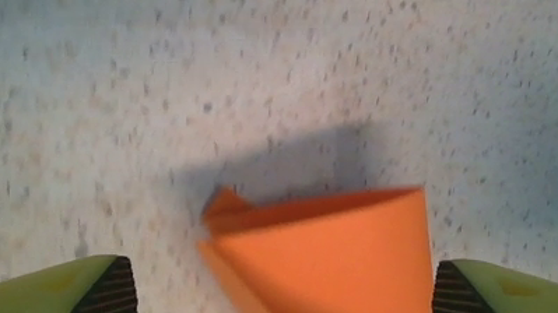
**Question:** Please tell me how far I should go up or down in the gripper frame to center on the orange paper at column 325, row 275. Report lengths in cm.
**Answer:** down 6.3

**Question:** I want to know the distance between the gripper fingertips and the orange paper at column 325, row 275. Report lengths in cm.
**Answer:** 8.9

